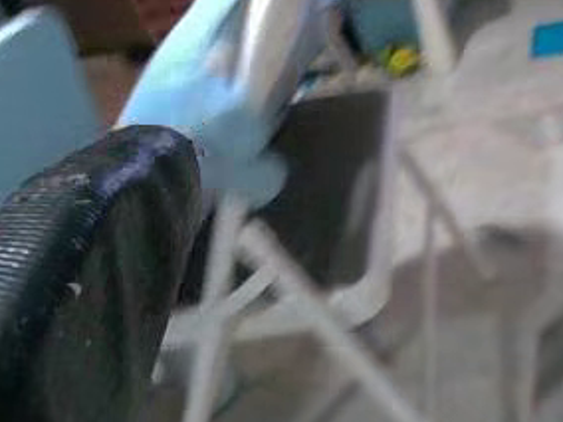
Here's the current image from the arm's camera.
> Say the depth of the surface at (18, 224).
around 73 millimetres
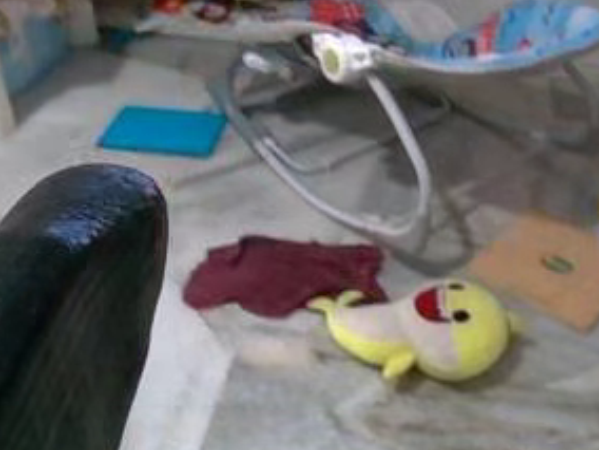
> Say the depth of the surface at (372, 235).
around 1333 millimetres
